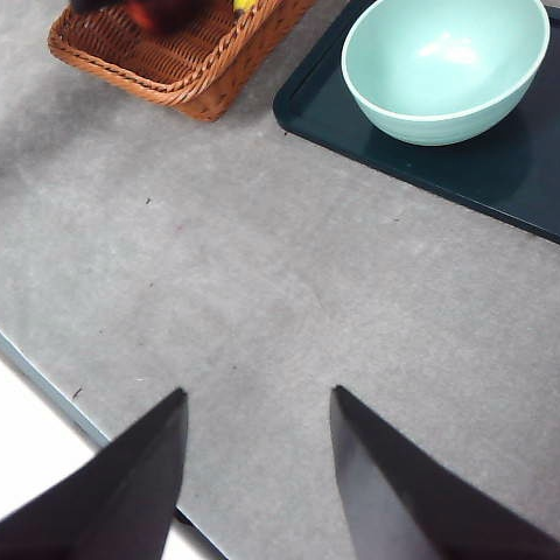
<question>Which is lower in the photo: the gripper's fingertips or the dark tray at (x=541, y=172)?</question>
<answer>The gripper's fingertips are lower in the photo.</answer>
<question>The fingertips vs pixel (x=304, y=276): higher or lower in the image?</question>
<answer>The fingertips are lower in the image.</answer>
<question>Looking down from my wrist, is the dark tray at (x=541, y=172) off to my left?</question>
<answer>No</answer>
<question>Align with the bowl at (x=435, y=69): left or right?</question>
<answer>Right.</answer>
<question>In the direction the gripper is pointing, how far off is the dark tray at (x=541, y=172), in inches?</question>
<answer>Around 8.7 inches to go.</answer>
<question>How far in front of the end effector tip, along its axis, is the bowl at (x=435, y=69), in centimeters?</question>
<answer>Estimated 30.1 centimeters.</answer>
